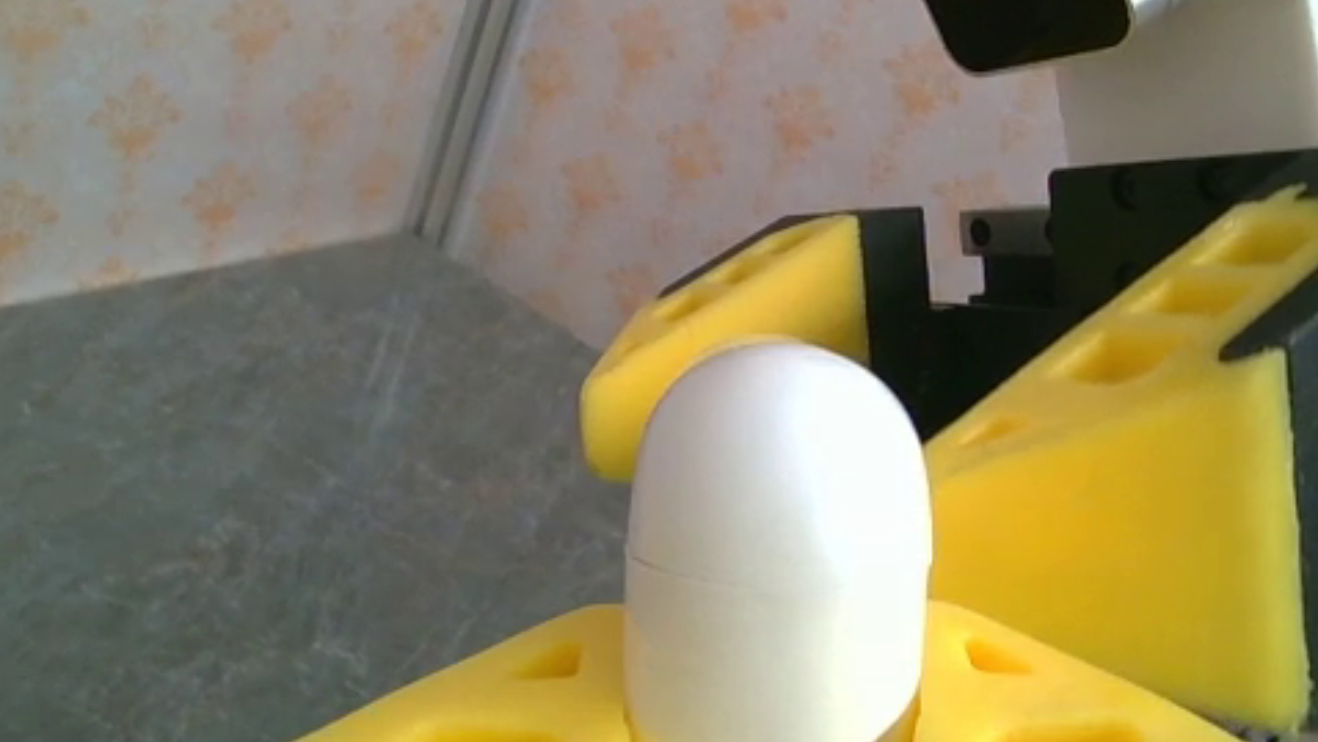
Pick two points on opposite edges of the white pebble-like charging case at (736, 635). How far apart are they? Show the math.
Actual size ≈ 2.0 cm
Opposite edges: (624, 635), (925, 635)
Apparent size = 925 - 624 = 301 px
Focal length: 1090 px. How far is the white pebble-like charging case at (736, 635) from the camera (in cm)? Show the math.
Depth = focal length × actual size / apparent size = 1090 × 2.0 / 301 = 7.2 cm
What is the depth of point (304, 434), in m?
0.605
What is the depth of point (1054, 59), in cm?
17.3
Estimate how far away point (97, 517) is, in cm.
49.5
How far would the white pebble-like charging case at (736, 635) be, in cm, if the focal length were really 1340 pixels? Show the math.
Depth = focal length × actual size / apparent size = 1340 × 2.0 / 301 = 8.9 cm
